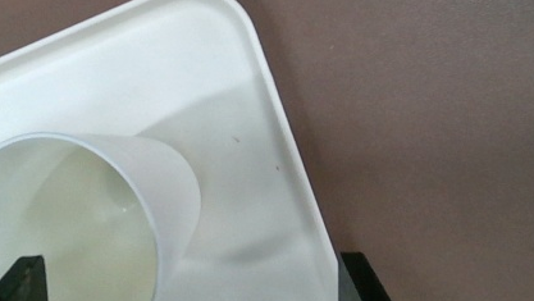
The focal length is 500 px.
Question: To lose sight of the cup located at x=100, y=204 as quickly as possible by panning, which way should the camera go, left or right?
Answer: right

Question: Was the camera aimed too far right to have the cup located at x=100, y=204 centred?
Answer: yes

